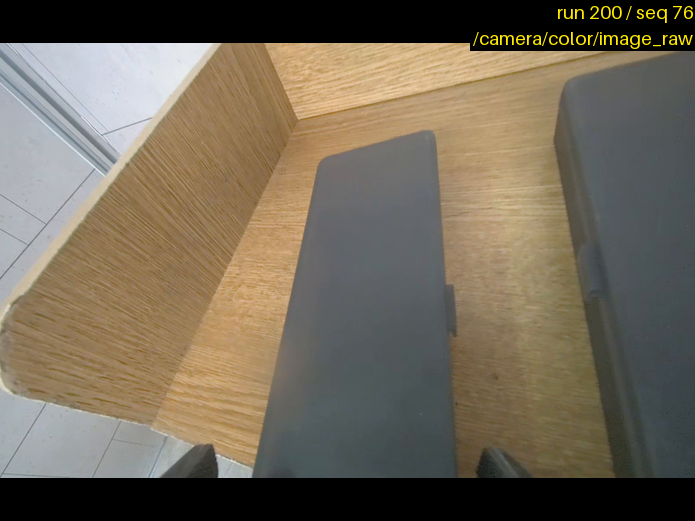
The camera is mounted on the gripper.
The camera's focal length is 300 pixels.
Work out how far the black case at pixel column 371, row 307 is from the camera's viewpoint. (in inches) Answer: 4.6
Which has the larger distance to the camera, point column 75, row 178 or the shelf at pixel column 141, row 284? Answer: point column 75, row 178
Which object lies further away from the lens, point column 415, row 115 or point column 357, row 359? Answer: point column 415, row 115
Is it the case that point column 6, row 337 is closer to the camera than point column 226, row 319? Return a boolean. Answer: True
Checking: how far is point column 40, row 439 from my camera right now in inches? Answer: 17.5
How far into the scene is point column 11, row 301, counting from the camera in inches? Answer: 4.5
